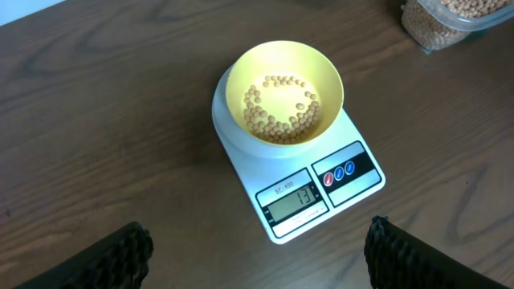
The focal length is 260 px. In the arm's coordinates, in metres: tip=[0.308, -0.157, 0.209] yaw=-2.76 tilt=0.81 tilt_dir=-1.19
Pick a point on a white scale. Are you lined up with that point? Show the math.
White scale: pixel (306, 181)
Where the gripper would land, going straight down: (257, 240)
Gap right in the picture ≈ 0.054 m
Gap up in the picture ≈ 0.065 m
Picture right, in the arm's axes = (cos(yaw), sin(yaw)) = (cos(-2.76), sin(-2.76)) = (-0.928, -0.372)
Picture up, in the arm's axes = (-sin(yaw), cos(yaw)) = (0.372, -0.928)
Move = gap right * picture right + gap up * picture up = 0.054 * (-0.928, -0.372) + 0.065 * (0.372, -0.928) = (-0.026, -0.080) m
Target = tip + move = (0.308, -0.157) + (-0.026, -0.080) = (0.282, -0.237) m
Distance to move = sqrt((-0.026)^2 + (-0.080)^2) = 0.084 m
Lined up (within 0.02 m)? 0.084 >= 0.02, so no
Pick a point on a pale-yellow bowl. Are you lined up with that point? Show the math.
Pale-yellow bowl: pixel (286, 59)
Where the gripper would land, going straight down: (257, 240)
Gap right in the picture ≈ 0.030 m
Gap up in the picture ≈ 0.194 m
Picture right, in the arm's axes = (cos(yaw), sin(yaw)) = (cos(-2.76), sin(-2.76)) = (-0.928, -0.372)
Picture up, in the arm's axes = (-sin(yaw), cos(yaw)) = (0.372, -0.928)
Move = gap right * picture right + gap up * picture up = 0.030 * (-0.928, -0.372) + 0.194 * (0.372, -0.928) = (0.044, -0.191) m
Target = tip + move = (0.308, -0.157) + (0.044, -0.191) = (0.352, -0.348) m
Distance to move = sqrt(0.044^2 + (-0.191)^2) = 0.196 m
Lined up (within 0.02 m)? 0.196 >= 0.02, so no
